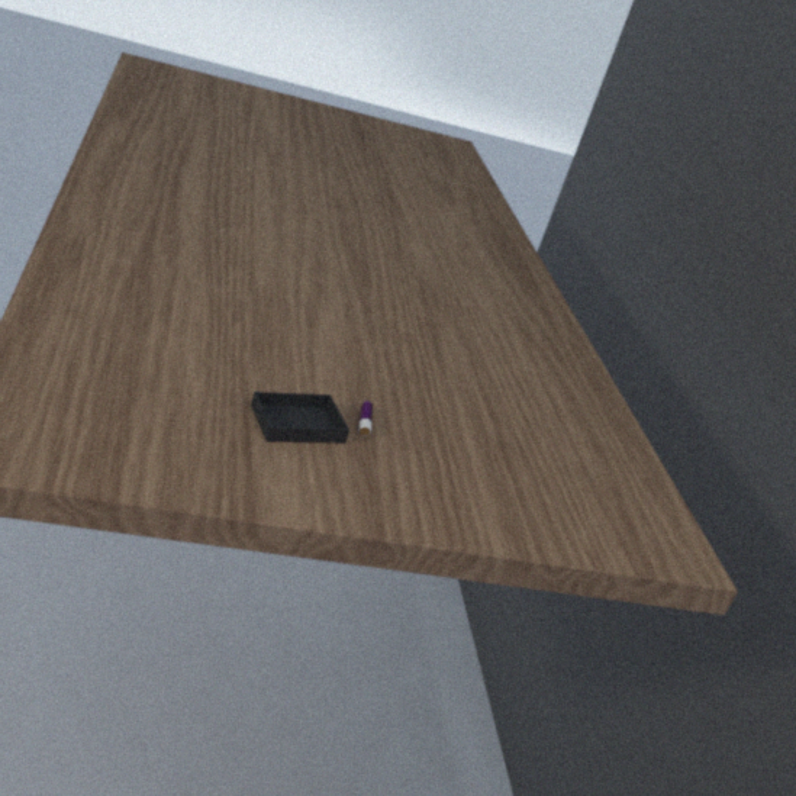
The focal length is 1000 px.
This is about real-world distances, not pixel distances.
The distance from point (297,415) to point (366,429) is 6.0 centimeters.
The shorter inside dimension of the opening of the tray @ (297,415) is 5.0 centimeters.
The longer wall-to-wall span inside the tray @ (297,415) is 6.8 centimeters.
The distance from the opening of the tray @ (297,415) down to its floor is 1.3 centimeters.
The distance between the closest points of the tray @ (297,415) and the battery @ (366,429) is 1.6 centimeters.
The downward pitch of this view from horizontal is 29°.
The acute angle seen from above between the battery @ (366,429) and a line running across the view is 89°.
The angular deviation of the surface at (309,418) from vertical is 90°.
